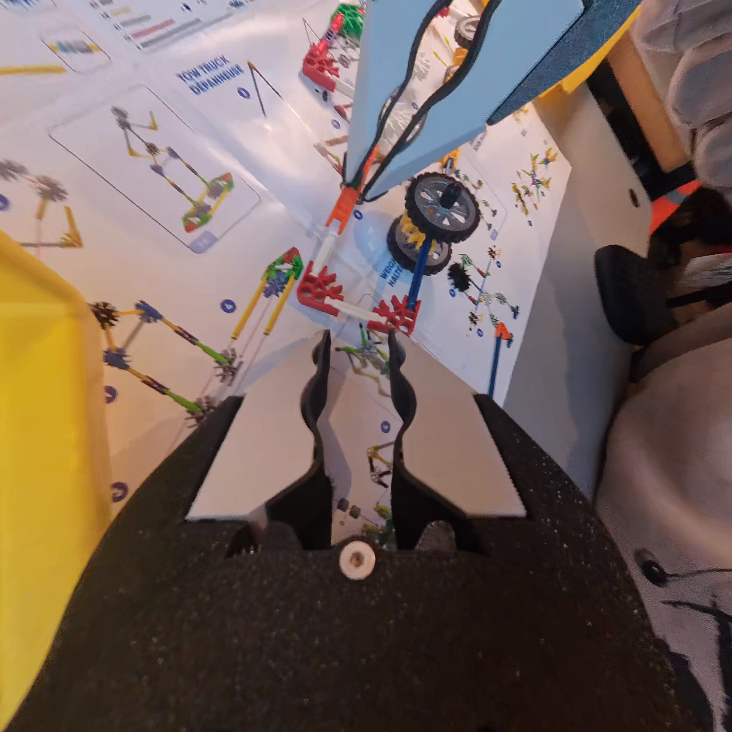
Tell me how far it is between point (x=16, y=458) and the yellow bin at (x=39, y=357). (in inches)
0.9 inches

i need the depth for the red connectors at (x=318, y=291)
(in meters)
0.165 meters

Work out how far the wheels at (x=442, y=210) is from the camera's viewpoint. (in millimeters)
173 millimeters

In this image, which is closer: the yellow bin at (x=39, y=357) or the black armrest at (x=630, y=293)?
the yellow bin

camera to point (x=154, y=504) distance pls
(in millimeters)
64 millimeters

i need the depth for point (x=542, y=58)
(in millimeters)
116 millimeters

